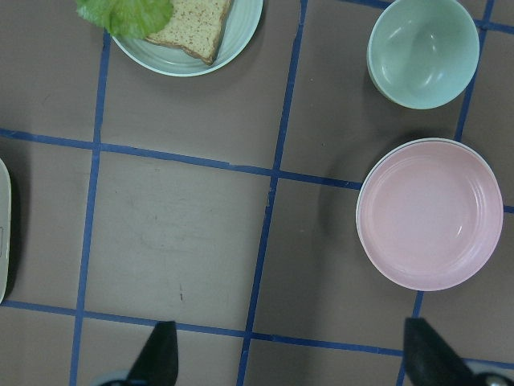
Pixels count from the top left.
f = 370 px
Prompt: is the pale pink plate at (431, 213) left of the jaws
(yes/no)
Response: No

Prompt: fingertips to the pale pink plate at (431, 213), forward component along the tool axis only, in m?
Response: 0.369

